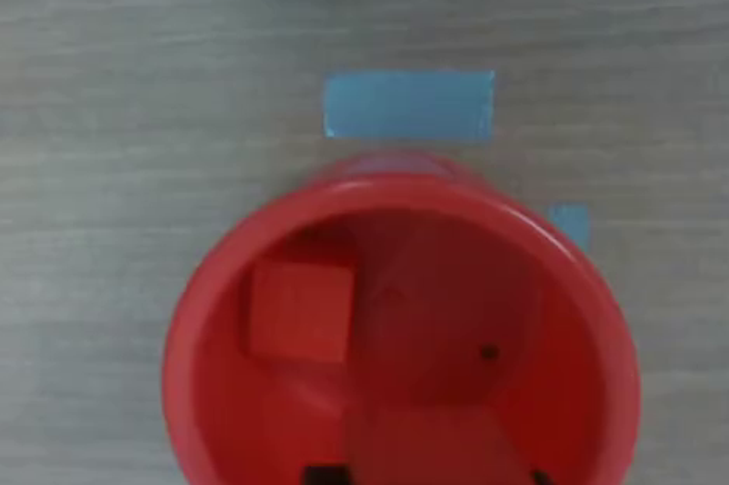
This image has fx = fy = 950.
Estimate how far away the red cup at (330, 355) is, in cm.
18.9
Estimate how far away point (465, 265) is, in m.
0.253
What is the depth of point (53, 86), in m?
0.267
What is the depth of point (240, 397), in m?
0.236
